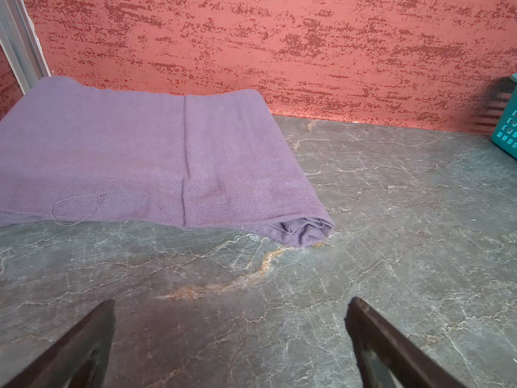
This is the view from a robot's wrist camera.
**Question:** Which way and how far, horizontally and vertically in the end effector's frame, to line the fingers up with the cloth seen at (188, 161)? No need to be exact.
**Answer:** Left 5 cm and down 2 cm.

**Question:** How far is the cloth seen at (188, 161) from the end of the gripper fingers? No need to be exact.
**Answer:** 20 cm.

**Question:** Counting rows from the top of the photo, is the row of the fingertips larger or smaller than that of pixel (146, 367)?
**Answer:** Smaller.

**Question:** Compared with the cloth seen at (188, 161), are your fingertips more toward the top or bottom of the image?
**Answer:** Bottom.

